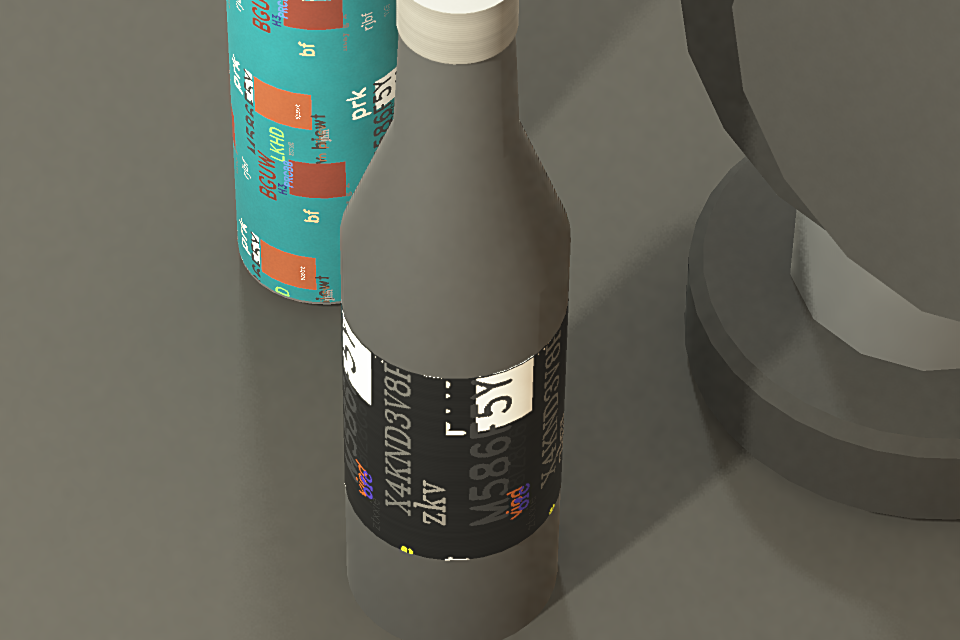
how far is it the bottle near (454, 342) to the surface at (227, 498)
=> About 6.1 inches.
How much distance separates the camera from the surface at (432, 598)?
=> About 44.4 inches.
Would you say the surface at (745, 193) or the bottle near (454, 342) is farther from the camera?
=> The surface at (745, 193).
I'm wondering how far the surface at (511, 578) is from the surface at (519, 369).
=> About 3.4 inches.
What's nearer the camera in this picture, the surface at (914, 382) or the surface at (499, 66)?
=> The surface at (499, 66).
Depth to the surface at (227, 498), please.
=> About 46.4 inches.
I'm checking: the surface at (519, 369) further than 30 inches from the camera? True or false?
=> True.
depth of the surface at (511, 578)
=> About 44.4 inches.
